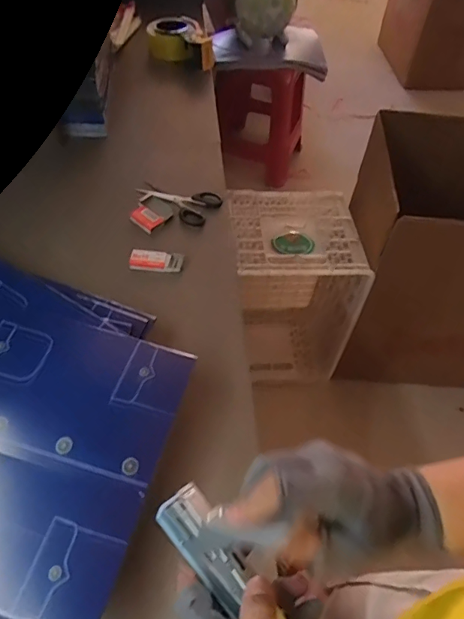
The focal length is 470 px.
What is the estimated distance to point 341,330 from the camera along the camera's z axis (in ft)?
4.27

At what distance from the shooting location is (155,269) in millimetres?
692

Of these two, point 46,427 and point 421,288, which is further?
point 421,288

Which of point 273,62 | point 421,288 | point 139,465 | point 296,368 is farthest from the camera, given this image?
point 273,62

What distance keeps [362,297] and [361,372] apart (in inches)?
10.82

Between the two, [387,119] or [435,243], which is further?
[387,119]

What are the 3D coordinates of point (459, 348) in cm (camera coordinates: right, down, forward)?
(58.6, 10.1, 120.3)

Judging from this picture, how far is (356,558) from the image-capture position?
29.8cm

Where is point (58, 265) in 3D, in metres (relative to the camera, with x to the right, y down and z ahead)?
(-0.240, -0.061, 0.649)

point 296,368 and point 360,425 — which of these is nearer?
point 360,425

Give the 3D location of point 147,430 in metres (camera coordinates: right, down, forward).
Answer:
(-0.087, 0.124, 0.480)

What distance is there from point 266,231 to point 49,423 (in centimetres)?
76.9

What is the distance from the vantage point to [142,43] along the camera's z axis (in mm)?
1049

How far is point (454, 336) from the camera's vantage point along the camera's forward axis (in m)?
1.18

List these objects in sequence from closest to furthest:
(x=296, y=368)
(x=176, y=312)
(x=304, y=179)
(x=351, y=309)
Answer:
(x=176, y=312), (x=351, y=309), (x=296, y=368), (x=304, y=179)

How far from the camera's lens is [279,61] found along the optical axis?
1.65 metres

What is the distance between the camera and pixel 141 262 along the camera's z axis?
0.69 metres

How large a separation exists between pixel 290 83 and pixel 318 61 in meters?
0.13

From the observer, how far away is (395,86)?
2.31 metres

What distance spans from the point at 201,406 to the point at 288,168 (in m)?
1.53

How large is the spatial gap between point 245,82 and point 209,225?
1272mm

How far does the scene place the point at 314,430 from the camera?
4.261ft

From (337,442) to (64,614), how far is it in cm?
101.4
